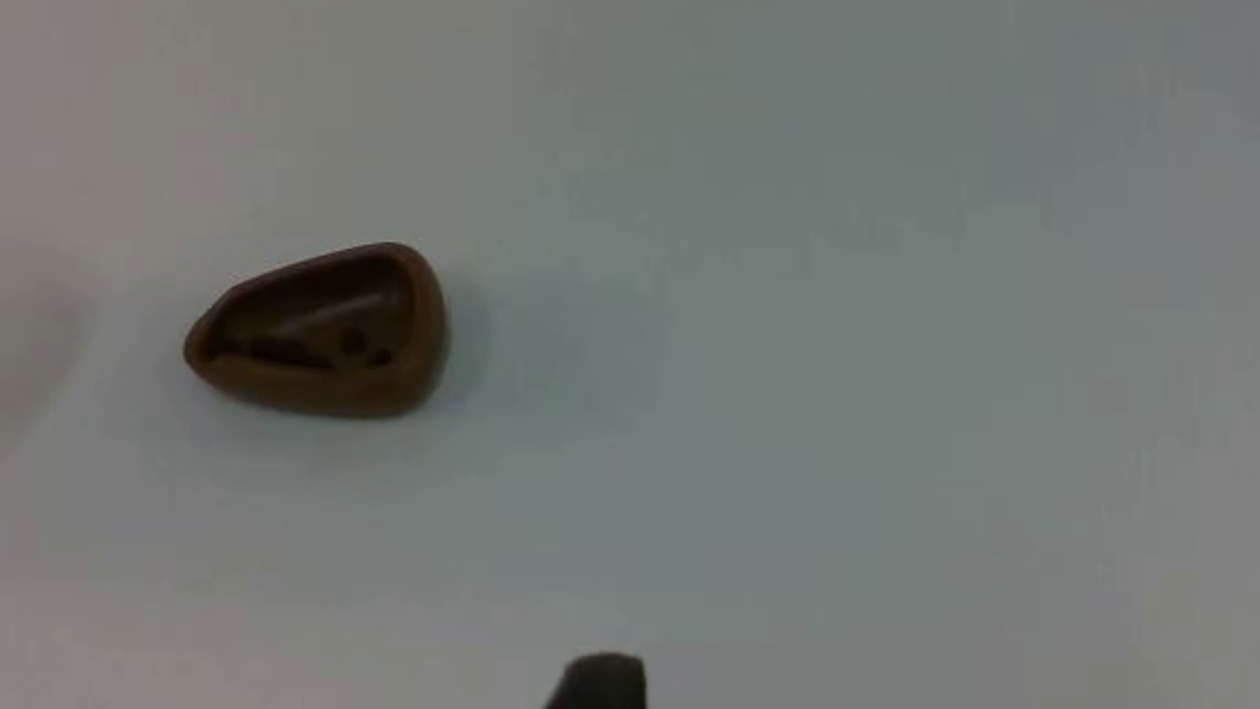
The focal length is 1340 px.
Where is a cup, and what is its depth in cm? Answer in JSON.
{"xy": [320, 329], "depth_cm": 50.8}
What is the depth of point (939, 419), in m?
0.48
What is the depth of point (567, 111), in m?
0.61
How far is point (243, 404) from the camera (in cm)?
50.2
